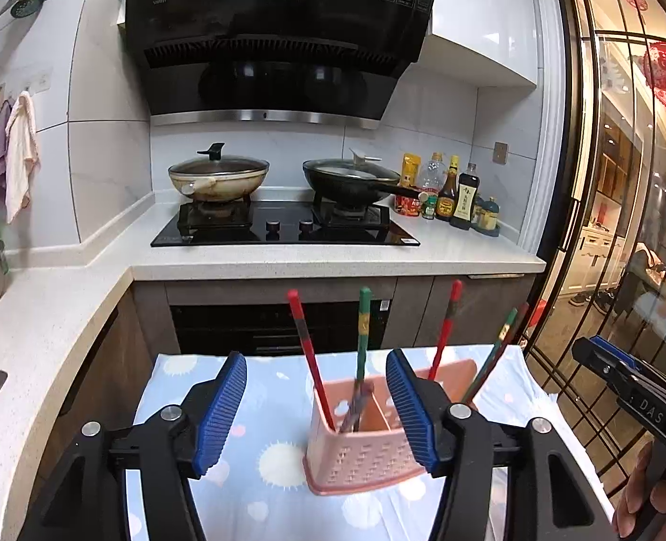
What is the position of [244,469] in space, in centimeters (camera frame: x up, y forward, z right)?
(-23.5, 27.8, -10.1)

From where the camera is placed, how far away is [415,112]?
1.131 meters

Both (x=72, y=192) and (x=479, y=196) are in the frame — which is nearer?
(x=72, y=192)

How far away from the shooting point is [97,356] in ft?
1.305

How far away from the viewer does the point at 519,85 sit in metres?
0.842

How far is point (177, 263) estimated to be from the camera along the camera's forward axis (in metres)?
0.598

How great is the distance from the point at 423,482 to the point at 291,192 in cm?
107.7

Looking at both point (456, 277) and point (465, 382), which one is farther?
point (456, 277)

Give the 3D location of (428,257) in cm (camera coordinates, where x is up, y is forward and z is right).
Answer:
(3.8, 78.3, 26.5)

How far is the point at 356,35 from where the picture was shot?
0.650 metres

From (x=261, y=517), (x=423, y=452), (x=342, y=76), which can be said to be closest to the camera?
(x=423, y=452)

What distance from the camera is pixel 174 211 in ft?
3.076

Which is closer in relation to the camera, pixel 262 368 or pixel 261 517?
pixel 261 517

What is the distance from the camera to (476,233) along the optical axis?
106.9 centimetres

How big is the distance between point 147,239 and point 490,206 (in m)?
1.231

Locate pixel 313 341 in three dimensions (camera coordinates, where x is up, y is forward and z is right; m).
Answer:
(-0.199, 0.808, -0.052)

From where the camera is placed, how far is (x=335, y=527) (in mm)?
226

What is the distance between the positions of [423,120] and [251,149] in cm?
75.9

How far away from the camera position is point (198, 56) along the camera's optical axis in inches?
26.74

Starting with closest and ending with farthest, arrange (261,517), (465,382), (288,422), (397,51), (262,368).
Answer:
1. (261,517)
2. (465,382)
3. (288,422)
4. (262,368)
5. (397,51)

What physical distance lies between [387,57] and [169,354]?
43.88 inches

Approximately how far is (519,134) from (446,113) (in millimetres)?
367

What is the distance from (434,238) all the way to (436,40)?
2.214 feet
